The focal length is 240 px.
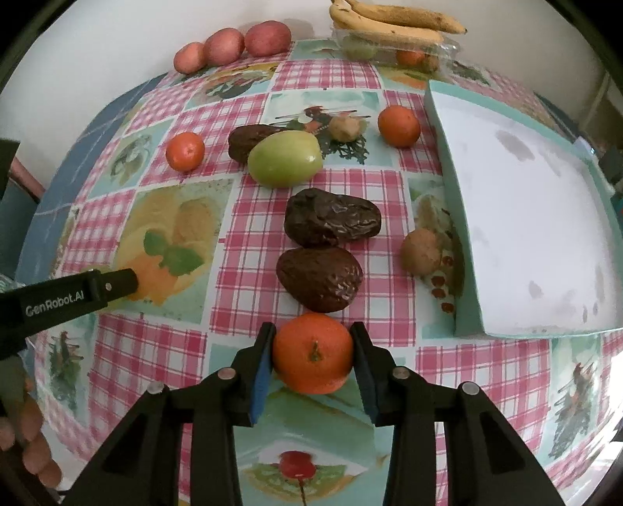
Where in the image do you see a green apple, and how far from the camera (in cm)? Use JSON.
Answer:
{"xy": [285, 158], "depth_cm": 13.5}

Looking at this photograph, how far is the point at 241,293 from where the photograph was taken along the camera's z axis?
0.461ft

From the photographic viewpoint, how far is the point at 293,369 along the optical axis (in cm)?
9.3

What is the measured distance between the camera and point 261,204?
0.530ft

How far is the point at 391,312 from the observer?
129 millimetres

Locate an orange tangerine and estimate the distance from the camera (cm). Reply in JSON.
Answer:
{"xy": [313, 354], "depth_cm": 9.3}

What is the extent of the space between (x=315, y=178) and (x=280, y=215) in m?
0.039

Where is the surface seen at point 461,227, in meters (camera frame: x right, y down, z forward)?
(0.085, -0.023, 0.115)

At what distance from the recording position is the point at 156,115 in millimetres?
240

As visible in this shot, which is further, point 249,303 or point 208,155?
point 208,155

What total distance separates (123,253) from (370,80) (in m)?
0.309

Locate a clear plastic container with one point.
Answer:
(393, 53)

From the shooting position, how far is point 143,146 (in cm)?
21.5

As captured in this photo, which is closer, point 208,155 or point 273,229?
point 273,229

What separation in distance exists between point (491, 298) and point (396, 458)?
0.414 feet

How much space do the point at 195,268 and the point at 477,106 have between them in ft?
1.005

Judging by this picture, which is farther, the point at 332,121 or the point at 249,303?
the point at 332,121

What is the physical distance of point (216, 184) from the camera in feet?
0.571

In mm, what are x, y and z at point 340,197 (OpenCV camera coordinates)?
(17, -39, 131)

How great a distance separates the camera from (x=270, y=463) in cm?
10.1
